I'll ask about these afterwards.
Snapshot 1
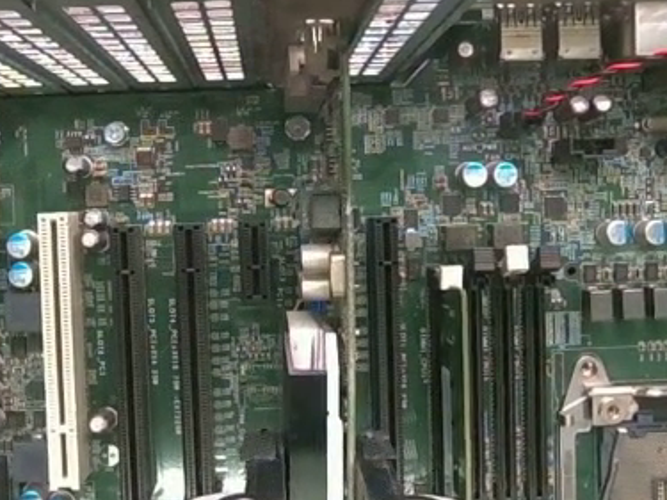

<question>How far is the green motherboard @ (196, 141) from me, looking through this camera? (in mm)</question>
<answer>221 millimeters.</answer>
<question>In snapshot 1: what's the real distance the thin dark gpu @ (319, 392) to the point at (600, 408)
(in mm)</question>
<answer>122 millimeters.</answer>
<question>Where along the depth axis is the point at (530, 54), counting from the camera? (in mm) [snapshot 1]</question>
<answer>213 millimeters.</answer>
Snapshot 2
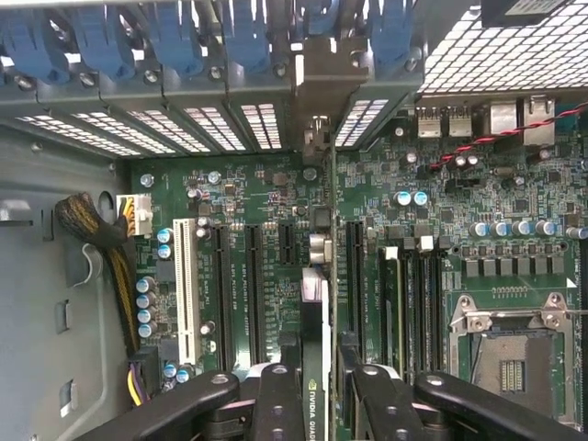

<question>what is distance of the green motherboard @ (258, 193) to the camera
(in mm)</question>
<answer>221 millimeters.</answer>
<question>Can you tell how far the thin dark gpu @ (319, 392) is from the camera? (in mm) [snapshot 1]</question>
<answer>153 millimeters.</answer>
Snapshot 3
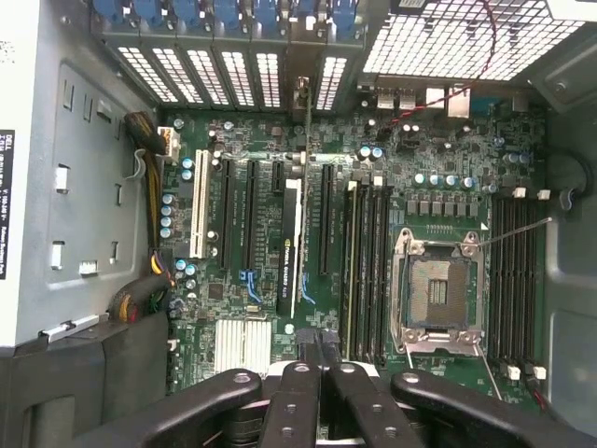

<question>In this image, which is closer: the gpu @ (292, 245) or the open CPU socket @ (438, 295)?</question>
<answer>The gpu.</answer>
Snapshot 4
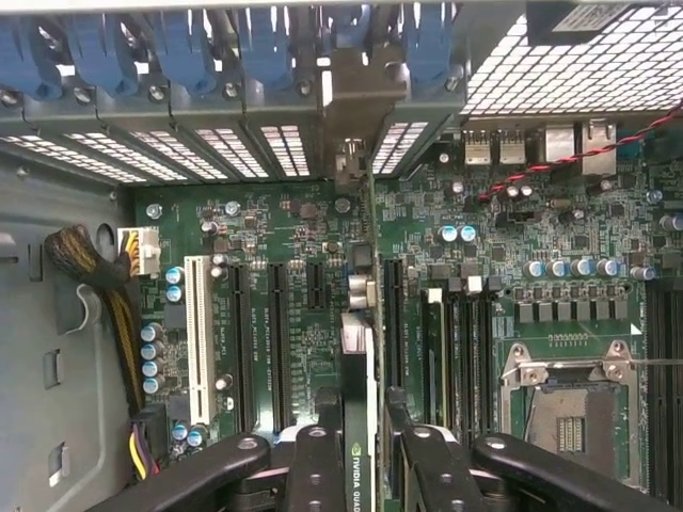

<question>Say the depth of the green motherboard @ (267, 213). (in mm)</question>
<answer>223 millimeters.</answer>
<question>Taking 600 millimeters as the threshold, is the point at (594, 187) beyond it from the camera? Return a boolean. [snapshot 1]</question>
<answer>False</answer>
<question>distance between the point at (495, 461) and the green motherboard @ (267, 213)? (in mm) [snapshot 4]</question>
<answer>165 millimeters.</answer>
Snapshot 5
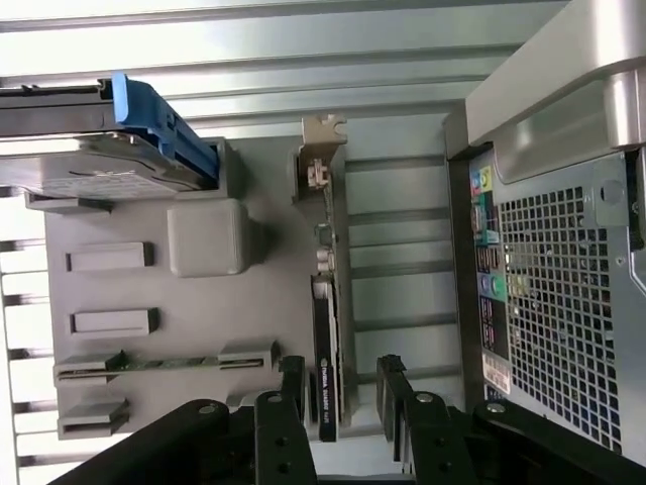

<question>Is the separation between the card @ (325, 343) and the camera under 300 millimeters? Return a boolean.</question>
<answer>True</answer>
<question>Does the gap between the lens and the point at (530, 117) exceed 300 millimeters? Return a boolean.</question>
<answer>False</answer>
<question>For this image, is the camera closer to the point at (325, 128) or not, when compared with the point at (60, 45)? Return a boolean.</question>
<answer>True</answer>
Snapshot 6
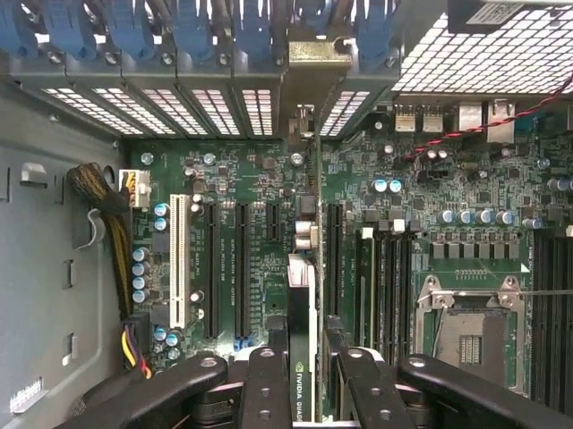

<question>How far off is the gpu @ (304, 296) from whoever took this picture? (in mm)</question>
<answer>137 millimeters.</answer>
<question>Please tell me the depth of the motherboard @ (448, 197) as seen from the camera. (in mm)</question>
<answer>239 millimeters.</answer>
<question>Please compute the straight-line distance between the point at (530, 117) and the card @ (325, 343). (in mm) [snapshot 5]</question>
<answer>157 millimeters.</answer>
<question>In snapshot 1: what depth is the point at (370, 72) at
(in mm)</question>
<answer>208 millimeters.</answer>
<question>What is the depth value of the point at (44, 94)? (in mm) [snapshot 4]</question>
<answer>111 millimeters.</answer>
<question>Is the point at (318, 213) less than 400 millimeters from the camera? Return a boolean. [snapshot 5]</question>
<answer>True</answer>
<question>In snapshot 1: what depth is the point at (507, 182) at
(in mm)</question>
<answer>223 millimeters.</answer>
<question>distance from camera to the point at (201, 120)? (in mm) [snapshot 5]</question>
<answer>294 millimeters.</answer>
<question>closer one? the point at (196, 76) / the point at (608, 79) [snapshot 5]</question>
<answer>The point at (608, 79).</answer>
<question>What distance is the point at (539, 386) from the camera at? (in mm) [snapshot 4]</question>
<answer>224 millimeters.</answer>
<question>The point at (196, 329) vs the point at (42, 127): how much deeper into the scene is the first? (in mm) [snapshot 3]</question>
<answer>127 millimeters.</answer>
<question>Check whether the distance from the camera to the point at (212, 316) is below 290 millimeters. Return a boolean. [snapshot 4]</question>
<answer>True</answer>
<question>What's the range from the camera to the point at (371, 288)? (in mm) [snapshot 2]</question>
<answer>221 millimeters.</answer>
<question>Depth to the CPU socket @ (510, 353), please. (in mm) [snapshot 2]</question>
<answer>219 millimeters.</answer>
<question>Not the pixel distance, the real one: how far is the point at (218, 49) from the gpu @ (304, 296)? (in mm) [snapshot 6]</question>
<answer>97 millimeters.</answer>
